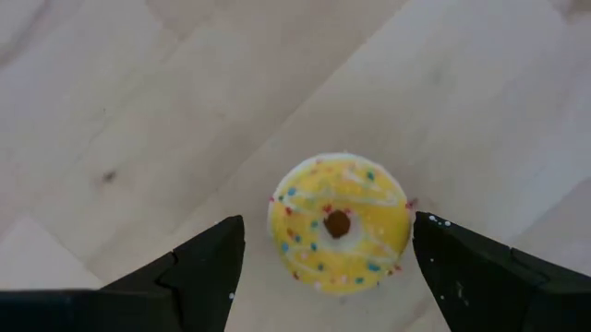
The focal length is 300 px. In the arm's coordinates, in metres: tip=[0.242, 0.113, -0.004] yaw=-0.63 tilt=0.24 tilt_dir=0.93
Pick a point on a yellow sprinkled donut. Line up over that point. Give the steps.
Yellow sprinkled donut: pixel (339, 224)
Going straight down, the gripper lands at: (325, 220)
Offset right in the image ≈ 0.004 m
Offset up in the image ≈ -0.001 m
Image right, in the arm's axes = (cos(yaw), sin(yaw)) = (cos(-0.63), sin(-0.63)) = (0.808, -0.589)
Image up, in the arm's axes = (-sin(yaw), cos(yaw)) = (0.589, 0.808)
Move = offset right · image right + offset up · image up = 0.004 · (0.808, -0.589) + (-0.001) · (0.589, 0.808) = (0.003, -0.003) m
Target = tip + move = (0.242, 0.113) + (0.003, -0.003) = (0.245, 0.110) m
Distance to move = √(0.003² + (-0.003)²) = 0.004 m
Already lined up (within 0.02 m)? 0.004 < 0.02, so yes
